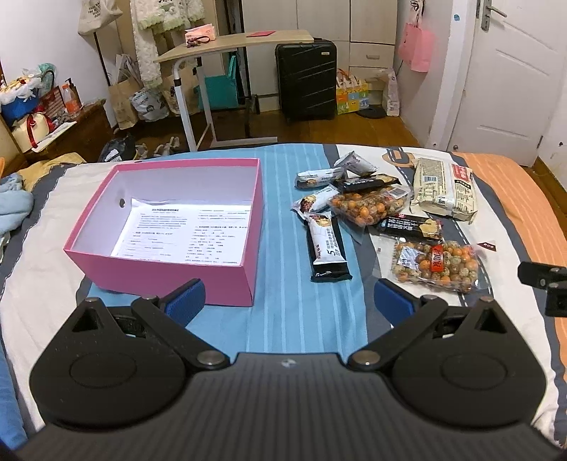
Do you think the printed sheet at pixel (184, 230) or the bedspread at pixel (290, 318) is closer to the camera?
bedspread
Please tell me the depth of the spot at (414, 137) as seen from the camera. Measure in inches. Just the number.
60.0
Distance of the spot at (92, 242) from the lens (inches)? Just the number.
14.0
